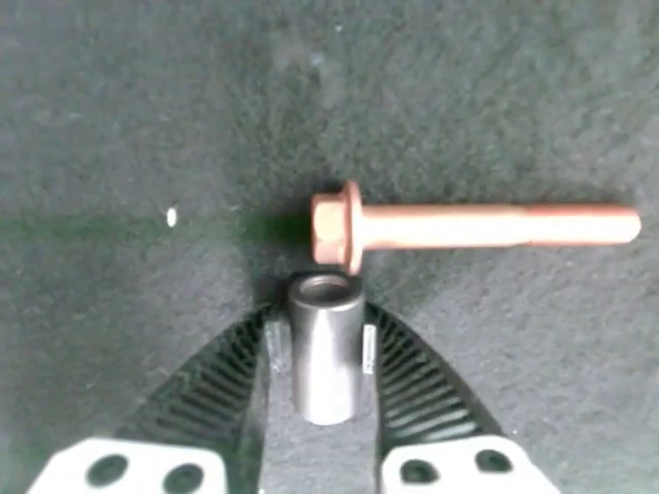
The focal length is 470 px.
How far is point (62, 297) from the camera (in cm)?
13.6
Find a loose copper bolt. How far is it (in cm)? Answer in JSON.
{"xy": [474, 225], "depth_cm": 12.5}
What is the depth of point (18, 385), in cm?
14.7
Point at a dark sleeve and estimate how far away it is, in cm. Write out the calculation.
Pixel: (326, 360)
Edge pixels: (326, 271), (326, 425)
Apparent size = 425 − 271 = 154 px
True size ≈ 4.3 cm
Depth = focal length × true size / apparent size = 470 × 4.3 / 154 = 13.1 cm
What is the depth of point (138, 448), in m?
0.078
